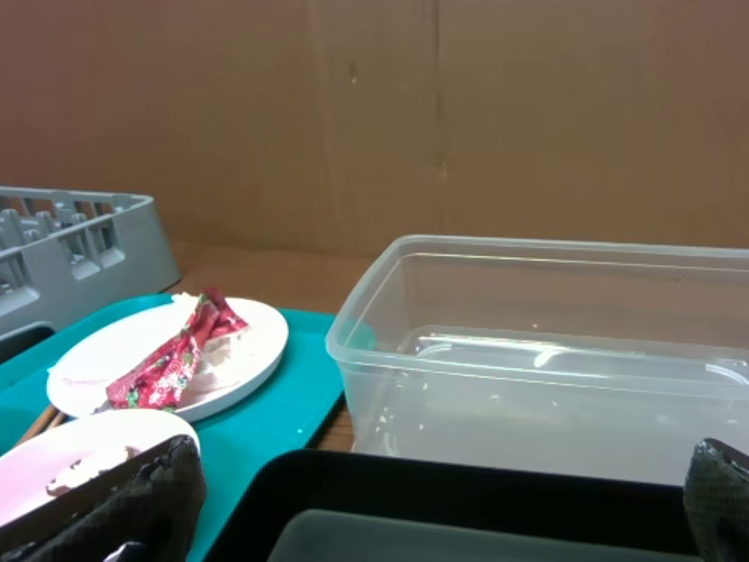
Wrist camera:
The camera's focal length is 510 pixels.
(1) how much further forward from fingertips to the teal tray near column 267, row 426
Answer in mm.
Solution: 225 millimetres
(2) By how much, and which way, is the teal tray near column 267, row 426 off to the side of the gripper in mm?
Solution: 132 millimetres left
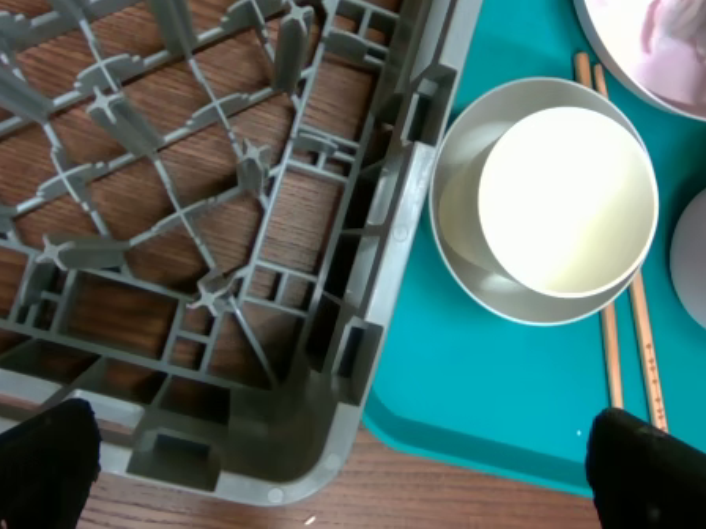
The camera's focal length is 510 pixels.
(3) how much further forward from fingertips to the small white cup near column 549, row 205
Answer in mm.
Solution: 121 millimetres
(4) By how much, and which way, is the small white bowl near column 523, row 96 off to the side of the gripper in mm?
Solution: 86 millimetres right
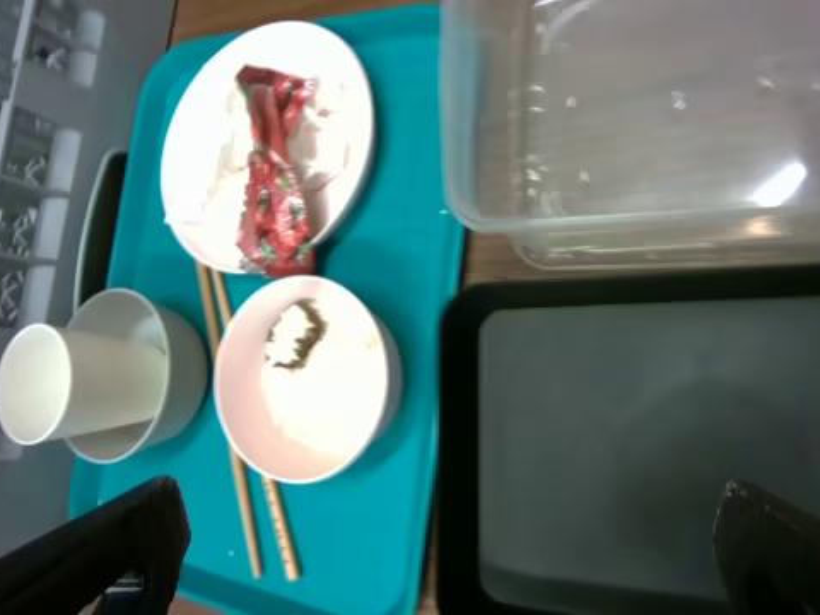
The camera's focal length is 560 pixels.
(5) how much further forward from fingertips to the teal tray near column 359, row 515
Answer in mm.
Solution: 189 millimetres
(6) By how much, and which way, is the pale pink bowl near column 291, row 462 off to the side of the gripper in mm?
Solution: 95 millimetres left
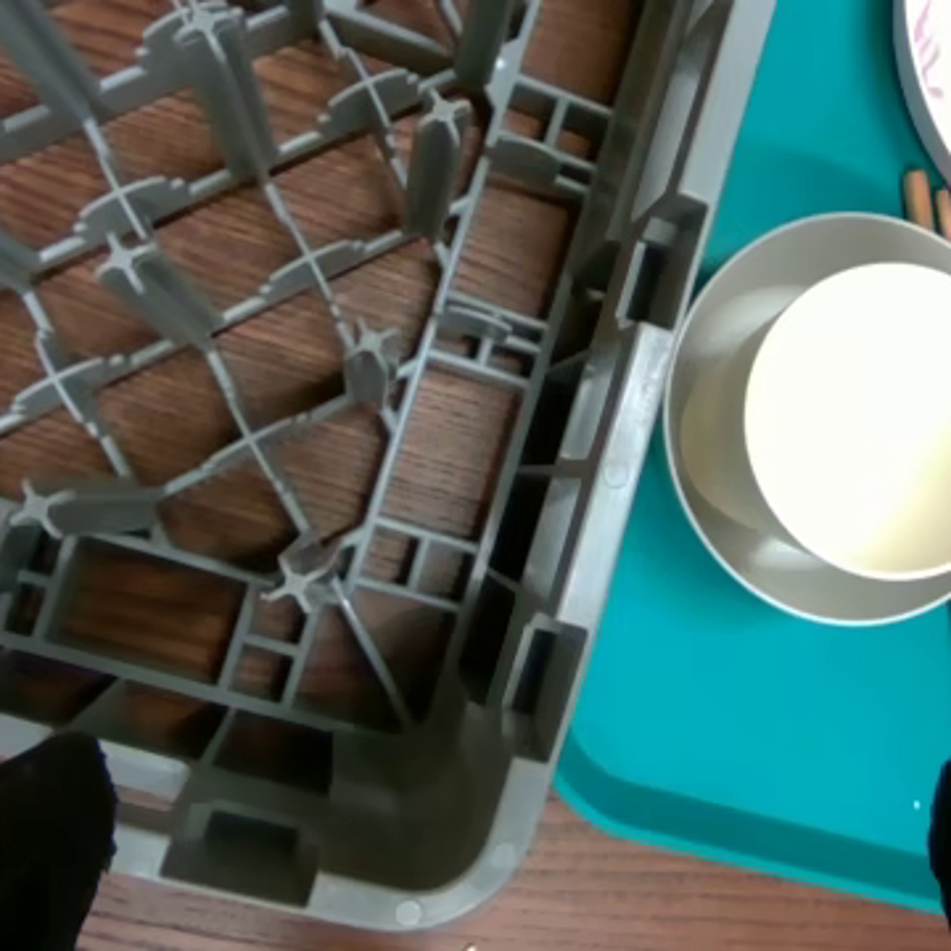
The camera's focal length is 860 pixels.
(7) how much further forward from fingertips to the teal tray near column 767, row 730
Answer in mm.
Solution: 154 millimetres
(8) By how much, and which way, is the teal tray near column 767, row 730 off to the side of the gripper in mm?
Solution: 82 millimetres right
